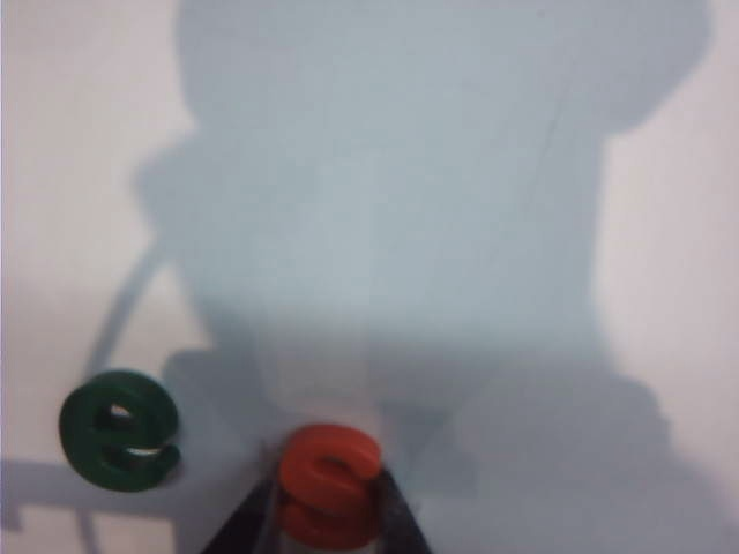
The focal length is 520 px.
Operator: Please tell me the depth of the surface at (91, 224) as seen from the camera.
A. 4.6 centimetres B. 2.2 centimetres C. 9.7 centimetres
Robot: C
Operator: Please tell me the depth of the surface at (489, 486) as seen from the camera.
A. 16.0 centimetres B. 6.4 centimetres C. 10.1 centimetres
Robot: C
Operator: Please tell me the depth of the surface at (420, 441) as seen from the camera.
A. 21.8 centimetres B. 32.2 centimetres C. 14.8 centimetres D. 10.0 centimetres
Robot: D
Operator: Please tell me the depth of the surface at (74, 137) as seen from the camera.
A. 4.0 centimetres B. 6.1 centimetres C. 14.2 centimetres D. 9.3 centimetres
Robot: D
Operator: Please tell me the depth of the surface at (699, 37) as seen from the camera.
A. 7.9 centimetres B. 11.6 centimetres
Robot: A
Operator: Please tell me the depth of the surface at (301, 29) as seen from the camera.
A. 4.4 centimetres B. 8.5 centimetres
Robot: B
